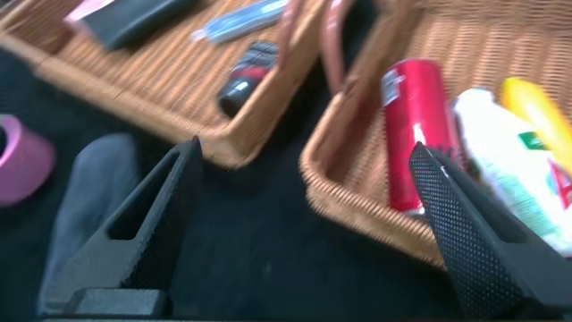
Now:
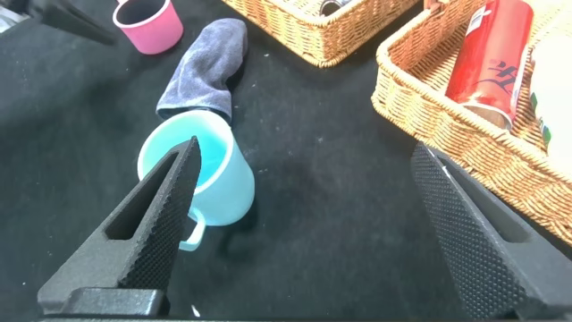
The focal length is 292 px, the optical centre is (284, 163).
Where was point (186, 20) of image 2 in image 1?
[55, 137]
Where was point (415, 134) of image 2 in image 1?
[368, 234]
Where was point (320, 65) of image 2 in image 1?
[235, 168]
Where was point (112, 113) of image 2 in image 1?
out of view
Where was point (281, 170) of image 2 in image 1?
out of view
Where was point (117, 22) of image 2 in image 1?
out of view
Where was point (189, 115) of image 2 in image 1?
out of view
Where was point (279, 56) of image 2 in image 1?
hidden
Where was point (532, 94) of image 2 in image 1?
[468, 154]
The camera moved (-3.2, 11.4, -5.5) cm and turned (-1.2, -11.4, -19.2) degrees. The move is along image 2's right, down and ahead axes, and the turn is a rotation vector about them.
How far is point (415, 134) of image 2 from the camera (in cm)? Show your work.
Same point in image 1: (368, 234)
Lens distortion: small
Corrected for the turn = (368, 234) rotated by (1.2, 11.4, 19.2) degrees = (404, 268)
Disparity in y = 268 - 134 = 134 px
Pixels from centre = 268 - 163 = 105 px
Depth = (focal length · move down - pixels from centre · move ahead) / disparity = (292 · 11.4 - 105 · (-5.5)) / 134 = (3328.8 - (-577.5)) / 134 = 3906.3 / 134 = 29.2 cm
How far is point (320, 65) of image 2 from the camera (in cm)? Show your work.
Same point in image 1: (235, 168)
Lens distortion: small
Corrected for the turn = (235, 168) rotated by (1.2, 11.4, 19.2) degrees = (295, 155)
Disparity in y = 155 - 65 = 90 px
Pixels from centre = 155 - 163 = -8 px
Depth = (focal length · move down - pixels from centre · move ahead) / disparity = (292 · 11.4 - (-8) · (-5.5)) / 90 = (3328.8 - 44) / 90 = 3284.8 / 90 = 36.5 cm
